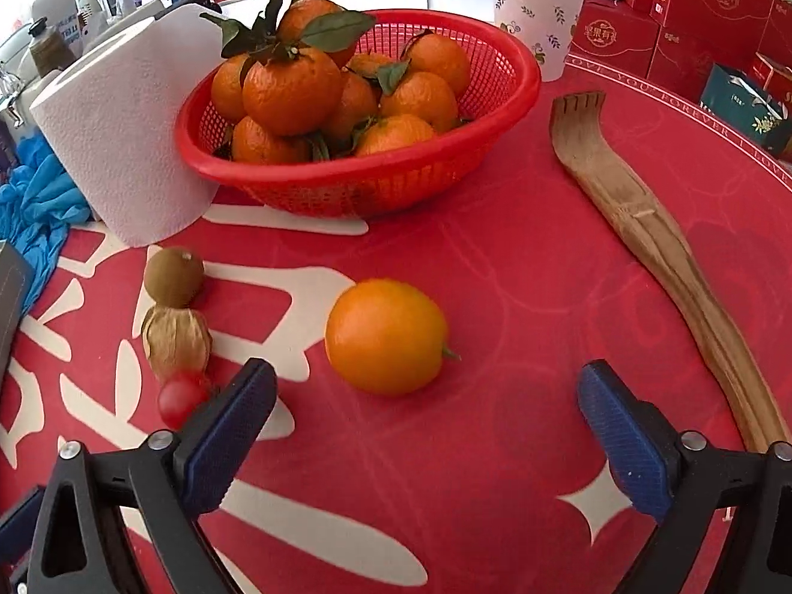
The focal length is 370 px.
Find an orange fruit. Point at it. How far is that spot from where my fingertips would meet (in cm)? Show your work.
Where the fingertips would meet: at (428, 357), depth ≈ 12.9 cm
Orange fruit: at (386, 334), depth ≈ 9.5 cm
Forward = object depth − fingertip depth = 9.5 − 12.9 = -3.4 cm
Right of the fingertips ≈ -1.1 cm
Down from the fingertips ≈ -1.6 cm
Distance = √(forward² + right² + down²) = √((-3.4)² + (-1.1)² + (-1.6)²) = 3.9 cm
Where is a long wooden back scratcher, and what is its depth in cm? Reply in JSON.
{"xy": [647, 228], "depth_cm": 13.9}
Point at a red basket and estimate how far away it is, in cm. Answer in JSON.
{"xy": [493, 65], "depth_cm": 17.6}
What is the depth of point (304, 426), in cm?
10.7
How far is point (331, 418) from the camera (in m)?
0.11
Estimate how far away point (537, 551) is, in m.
0.08
